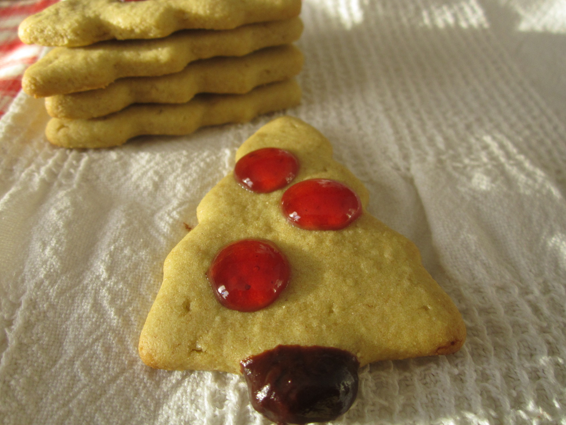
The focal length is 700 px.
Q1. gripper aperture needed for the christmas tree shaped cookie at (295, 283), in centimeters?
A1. My estimate is 5.7 centimeters.

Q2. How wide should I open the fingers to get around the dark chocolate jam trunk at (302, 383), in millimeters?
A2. Just about 20 millimeters.

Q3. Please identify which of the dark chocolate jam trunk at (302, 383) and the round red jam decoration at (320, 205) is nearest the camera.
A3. The dark chocolate jam trunk is nearer.

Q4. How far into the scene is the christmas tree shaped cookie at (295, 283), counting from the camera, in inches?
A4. I'd say 5.4 inches.

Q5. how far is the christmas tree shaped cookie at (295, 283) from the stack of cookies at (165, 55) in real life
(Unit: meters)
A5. They're about 0.070 meters apart.

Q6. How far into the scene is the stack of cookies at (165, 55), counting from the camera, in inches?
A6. 6.9 inches or so.

